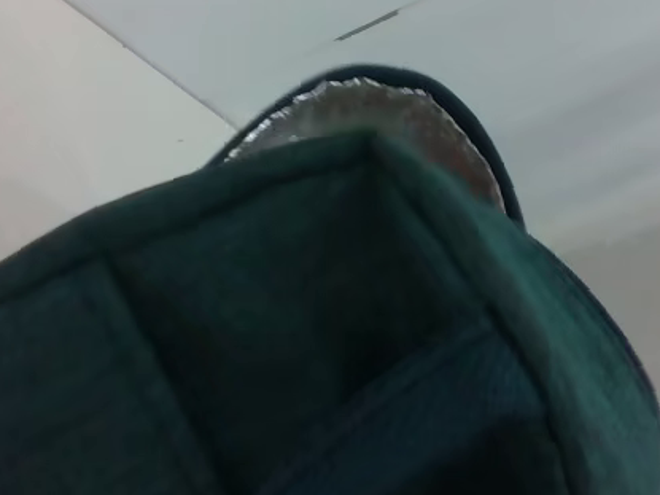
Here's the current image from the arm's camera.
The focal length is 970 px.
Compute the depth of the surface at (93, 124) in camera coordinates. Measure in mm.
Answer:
approximately 467 millimeters
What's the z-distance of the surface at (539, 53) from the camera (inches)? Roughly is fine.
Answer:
approximately 29 inches
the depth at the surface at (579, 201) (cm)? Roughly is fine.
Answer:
approximately 124 centimeters
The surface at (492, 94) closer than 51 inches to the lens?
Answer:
yep
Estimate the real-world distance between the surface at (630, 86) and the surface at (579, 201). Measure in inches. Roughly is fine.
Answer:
approximately 15 inches
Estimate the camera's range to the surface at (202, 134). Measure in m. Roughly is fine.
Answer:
approximately 0.63 meters
